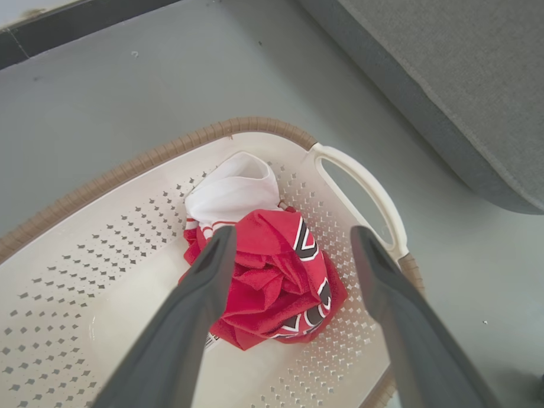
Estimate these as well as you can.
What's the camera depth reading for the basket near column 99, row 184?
0.227 m
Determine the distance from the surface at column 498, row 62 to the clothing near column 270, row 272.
0.293 m
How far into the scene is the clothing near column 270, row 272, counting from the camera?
0.238 m
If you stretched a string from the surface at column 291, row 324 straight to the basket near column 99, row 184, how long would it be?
0.184 m
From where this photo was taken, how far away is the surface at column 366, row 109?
0.467 m
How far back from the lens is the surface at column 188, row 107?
0.427 m
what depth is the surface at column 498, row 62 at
0.250 m
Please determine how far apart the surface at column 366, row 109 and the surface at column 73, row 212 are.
0.422 m
